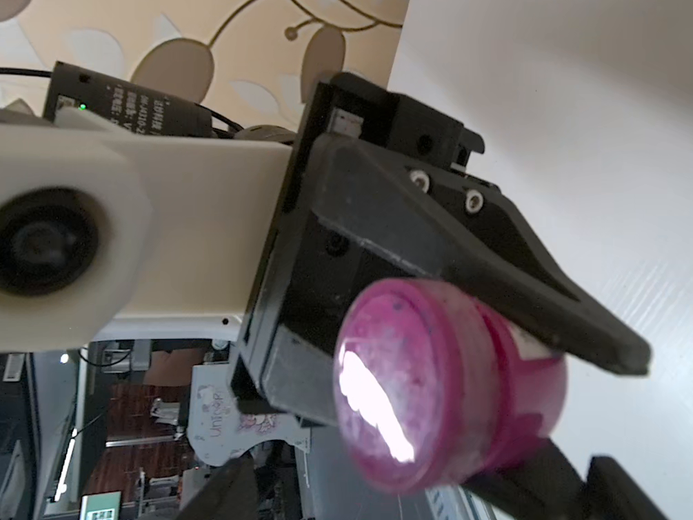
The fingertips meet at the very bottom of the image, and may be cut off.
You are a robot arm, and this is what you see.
Before approaching the paint jar at column 451, row 389, the arm must first move one centimetre right and three centimetres up.
Relative to the camera, the paint jar at column 451, row 389 sits at a depth of eight centimetres.
